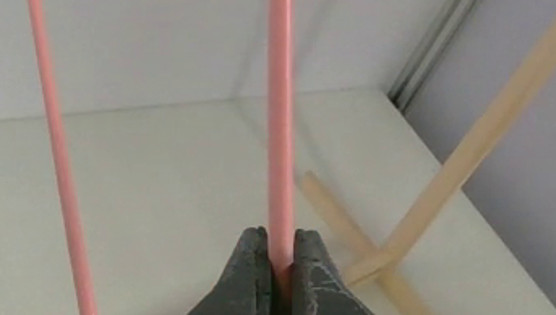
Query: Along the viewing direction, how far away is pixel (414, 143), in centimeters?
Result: I'd say 95.3 cm.
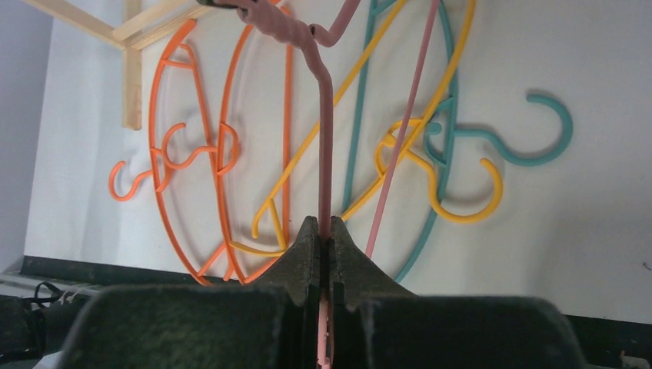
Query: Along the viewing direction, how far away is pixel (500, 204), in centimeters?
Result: I'd say 27.1 cm.
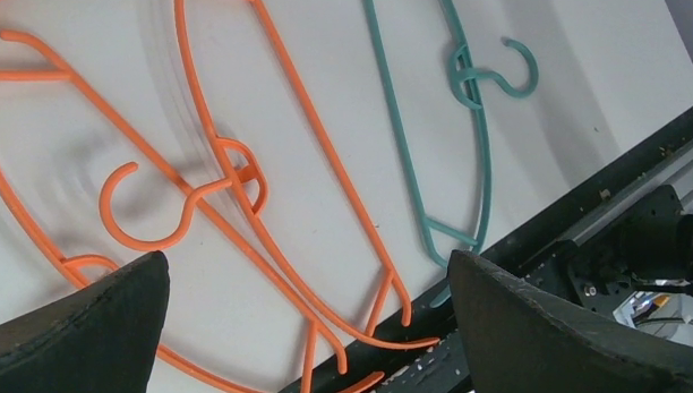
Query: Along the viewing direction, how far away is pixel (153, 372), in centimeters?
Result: I'd say 31.6 cm.
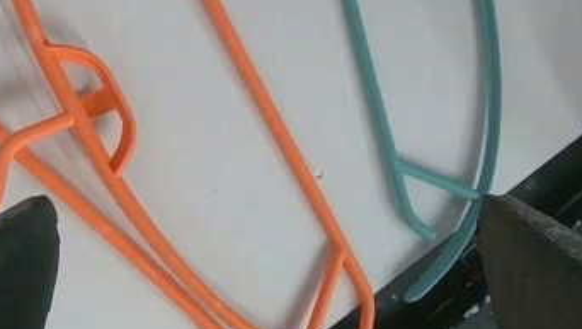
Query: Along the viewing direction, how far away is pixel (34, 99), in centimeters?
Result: I'd say 31.9 cm.
